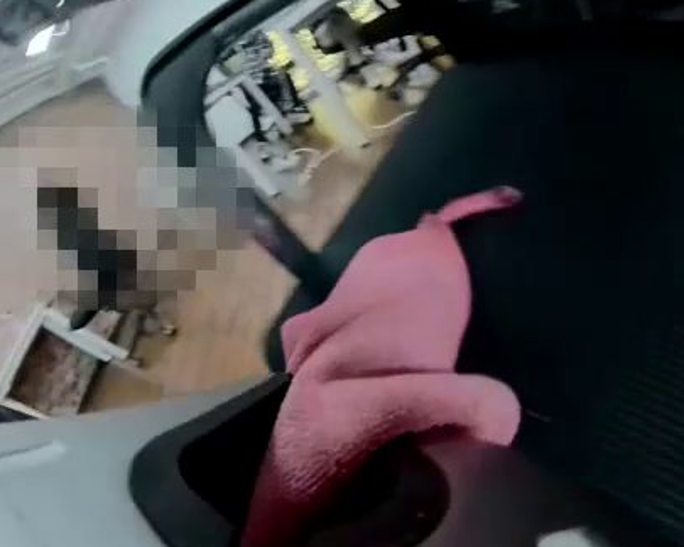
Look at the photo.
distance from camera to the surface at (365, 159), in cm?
The depth is 118.0 centimeters.
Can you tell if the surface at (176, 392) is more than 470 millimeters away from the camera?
yes
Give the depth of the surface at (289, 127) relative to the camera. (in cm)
I'd say 222.8 centimeters.
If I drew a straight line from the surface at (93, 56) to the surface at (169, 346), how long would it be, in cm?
It comes to 380.6 centimeters.
